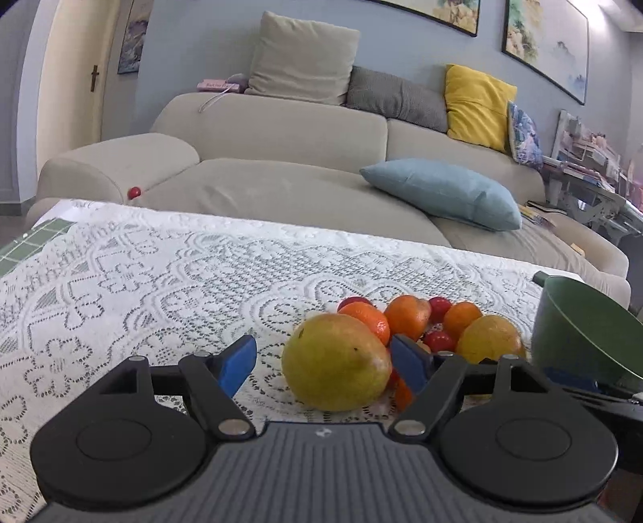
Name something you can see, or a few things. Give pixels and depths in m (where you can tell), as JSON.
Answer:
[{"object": "beige sofa", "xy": [281, 181], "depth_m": 0.700}, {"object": "lace-covered table", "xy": [161, 282]}, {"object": "blue cushion", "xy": [442, 193], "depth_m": 0.701}, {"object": "small red ball", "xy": [134, 192], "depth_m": 0.571}]

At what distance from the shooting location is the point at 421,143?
1176 millimetres

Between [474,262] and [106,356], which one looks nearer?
[106,356]

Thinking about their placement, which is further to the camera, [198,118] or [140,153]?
[198,118]

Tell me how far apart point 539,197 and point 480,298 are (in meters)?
1.416

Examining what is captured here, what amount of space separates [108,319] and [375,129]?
3.916 ft

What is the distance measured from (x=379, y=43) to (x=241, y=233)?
4.219 feet

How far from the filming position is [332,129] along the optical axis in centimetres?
111.6

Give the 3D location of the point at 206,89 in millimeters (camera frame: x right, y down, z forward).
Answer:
(-512, -787, 1074)

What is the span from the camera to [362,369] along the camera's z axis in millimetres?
163

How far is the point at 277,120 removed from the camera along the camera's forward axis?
1081 millimetres

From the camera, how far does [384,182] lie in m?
0.749

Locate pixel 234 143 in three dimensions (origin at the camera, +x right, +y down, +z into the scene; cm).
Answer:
(-34.6, -49.1, 107.3)

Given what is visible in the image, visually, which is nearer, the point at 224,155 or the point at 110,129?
the point at 224,155

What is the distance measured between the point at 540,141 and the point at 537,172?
31.8 centimetres

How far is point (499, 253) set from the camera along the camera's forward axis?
619 millimetres

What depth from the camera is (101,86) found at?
1751 millimetres

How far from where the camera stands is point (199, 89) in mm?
1079
